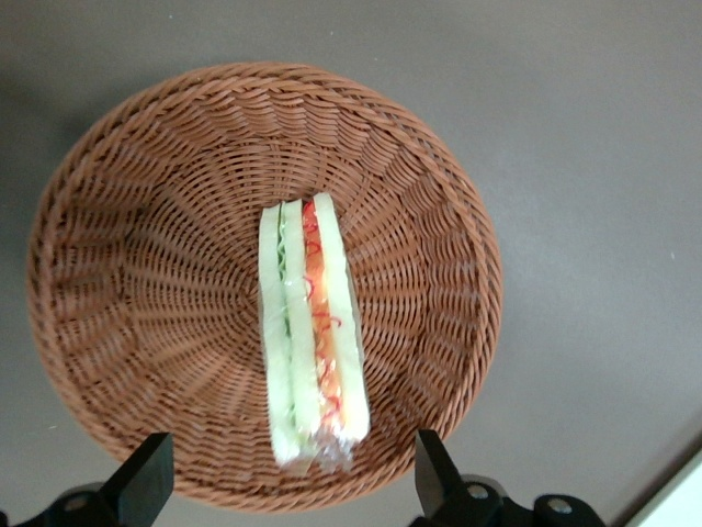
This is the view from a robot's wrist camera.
Depth check: is point [522, 497] in front of point [374, 233] from the camera's point of view? Yes or no?
no

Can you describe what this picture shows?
A wrapped sandwich with white bread and red, orange and green filling lies in a round wicker basket on a grey surface, with two black gripper fingers at the bottom edge.

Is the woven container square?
No, it's round.

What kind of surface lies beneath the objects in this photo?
They are on a smooth, plain grey surface.

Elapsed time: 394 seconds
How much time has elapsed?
394 seconds have elapsed.

